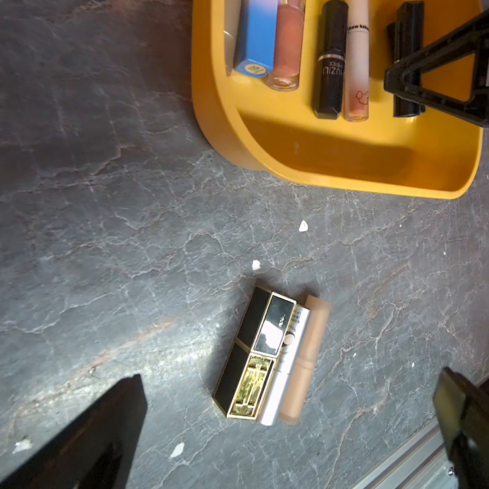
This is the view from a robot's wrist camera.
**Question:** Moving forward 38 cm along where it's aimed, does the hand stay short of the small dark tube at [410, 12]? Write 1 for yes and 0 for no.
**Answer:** 0

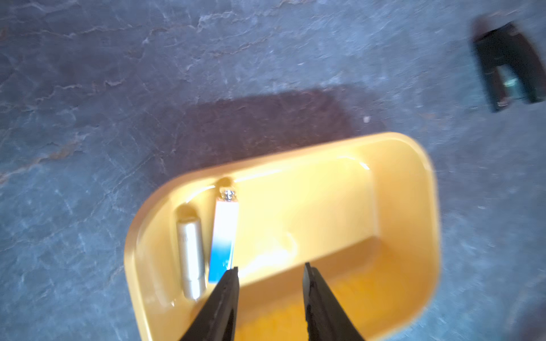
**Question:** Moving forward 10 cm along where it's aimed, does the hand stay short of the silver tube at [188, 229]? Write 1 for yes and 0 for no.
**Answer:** 0

